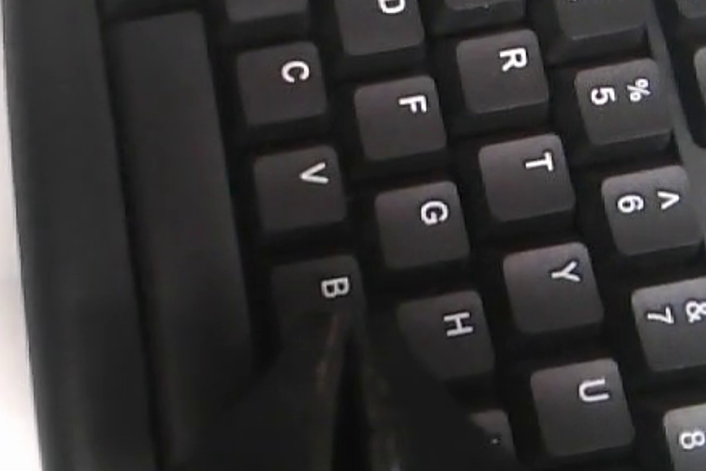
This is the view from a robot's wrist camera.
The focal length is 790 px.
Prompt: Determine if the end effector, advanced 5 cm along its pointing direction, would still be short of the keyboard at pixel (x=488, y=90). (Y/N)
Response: N.

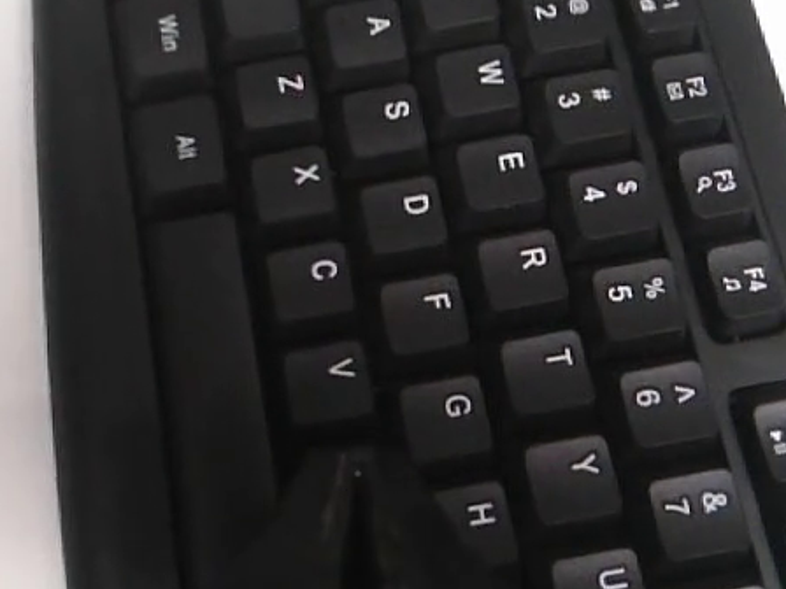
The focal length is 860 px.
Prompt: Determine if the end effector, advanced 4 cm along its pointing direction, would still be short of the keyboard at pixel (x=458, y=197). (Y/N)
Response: Y.

